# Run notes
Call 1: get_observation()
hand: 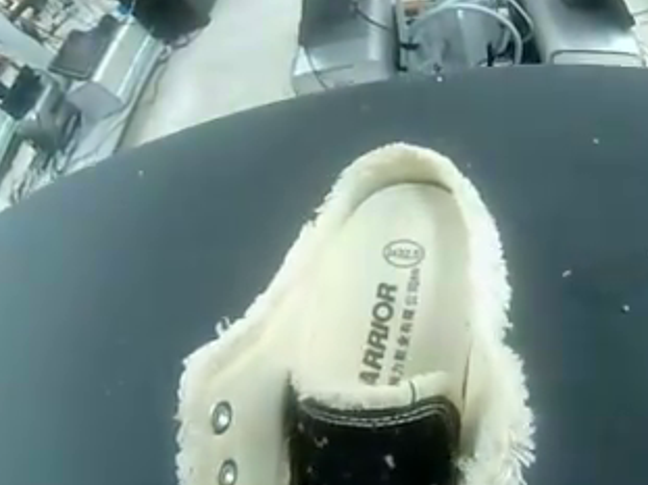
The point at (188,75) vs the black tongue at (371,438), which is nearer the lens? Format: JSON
{"value": "black tongue at (371,438)"}
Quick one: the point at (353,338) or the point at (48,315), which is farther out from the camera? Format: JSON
{"value": "point at (48,315)"}
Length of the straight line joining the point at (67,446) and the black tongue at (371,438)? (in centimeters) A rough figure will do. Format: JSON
{"value_cm": 26}
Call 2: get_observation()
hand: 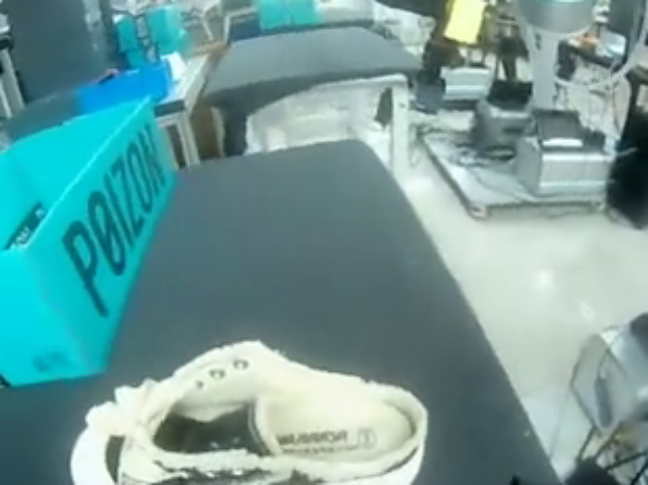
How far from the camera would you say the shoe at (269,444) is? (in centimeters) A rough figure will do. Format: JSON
{"value_cm": 23}
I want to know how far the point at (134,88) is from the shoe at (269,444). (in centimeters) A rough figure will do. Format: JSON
{"value_cm": 134}
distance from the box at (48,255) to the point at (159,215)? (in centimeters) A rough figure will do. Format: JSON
{"value_cm": 32}
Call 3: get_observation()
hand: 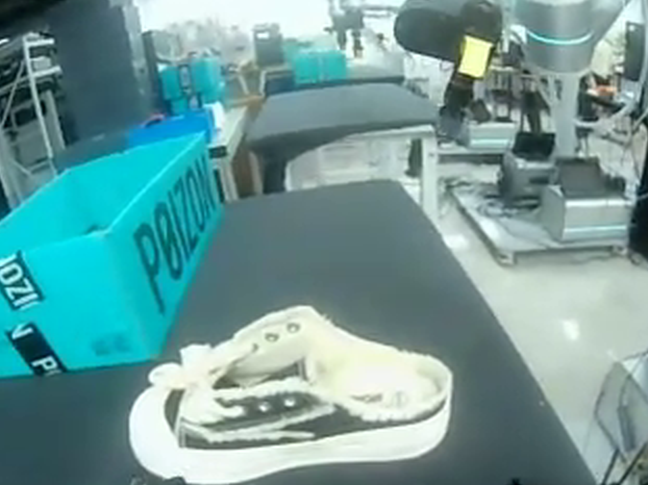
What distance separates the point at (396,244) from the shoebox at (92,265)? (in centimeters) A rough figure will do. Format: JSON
{"value_cm": 43}
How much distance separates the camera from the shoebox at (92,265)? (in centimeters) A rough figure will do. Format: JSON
{"value_cm": 38}
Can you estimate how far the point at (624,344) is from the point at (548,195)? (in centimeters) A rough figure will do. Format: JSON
{"value_cm": 80}
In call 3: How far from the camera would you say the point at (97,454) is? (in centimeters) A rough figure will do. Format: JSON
{"value_cm": 34}
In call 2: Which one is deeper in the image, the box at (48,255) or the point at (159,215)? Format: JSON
{"value": "point at (159,215)"}
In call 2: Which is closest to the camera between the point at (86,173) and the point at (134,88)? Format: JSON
{"value": "point at (86,173)"}
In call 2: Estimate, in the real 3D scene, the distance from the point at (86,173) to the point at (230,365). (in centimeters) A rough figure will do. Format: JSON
{"value_cm": 28}
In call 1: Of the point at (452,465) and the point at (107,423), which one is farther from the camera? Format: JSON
{"value": "point at (107,423)"}
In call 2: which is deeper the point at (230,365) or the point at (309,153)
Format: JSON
{"value": "point at (309,153)"}
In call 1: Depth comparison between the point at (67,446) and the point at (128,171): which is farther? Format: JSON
{"value": "point at (128,171)"}
